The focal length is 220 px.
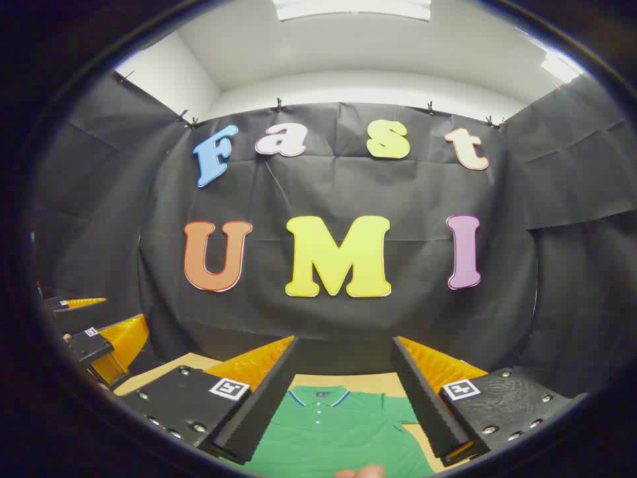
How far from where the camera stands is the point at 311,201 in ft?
2.517

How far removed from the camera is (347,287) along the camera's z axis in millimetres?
678

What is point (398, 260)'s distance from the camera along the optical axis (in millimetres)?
685

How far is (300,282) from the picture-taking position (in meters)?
0.697

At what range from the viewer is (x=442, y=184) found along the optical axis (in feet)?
2.481

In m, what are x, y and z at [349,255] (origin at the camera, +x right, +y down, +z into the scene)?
(0.102, 0.062, 0.705)

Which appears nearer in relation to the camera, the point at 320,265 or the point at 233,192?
the point at 320,265

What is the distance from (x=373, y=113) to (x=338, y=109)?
179mm

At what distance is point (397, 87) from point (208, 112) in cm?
127.9

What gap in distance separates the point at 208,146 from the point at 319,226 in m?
0.749

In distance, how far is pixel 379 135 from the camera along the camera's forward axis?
0.844 m

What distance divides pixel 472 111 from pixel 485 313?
1.494m

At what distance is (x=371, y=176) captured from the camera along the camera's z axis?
79.0 cm

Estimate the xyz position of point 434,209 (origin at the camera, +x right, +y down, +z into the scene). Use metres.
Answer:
(0.443, -0.133, 0.725)

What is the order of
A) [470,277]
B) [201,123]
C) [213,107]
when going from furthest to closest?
[213,107], [201,123], [470,277]

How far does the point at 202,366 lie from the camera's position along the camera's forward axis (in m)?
0.580

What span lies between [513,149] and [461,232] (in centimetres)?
80.0

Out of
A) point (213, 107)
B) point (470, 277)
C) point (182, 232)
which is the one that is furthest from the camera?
point (213, 107)

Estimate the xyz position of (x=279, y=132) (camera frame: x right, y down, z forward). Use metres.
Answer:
(-0.195, -0.559, 0.869)

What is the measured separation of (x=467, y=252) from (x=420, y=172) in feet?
1.383

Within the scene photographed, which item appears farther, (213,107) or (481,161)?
(213,107)

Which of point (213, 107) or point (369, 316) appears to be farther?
point (213, 107)

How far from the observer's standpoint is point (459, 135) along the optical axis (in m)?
0.825
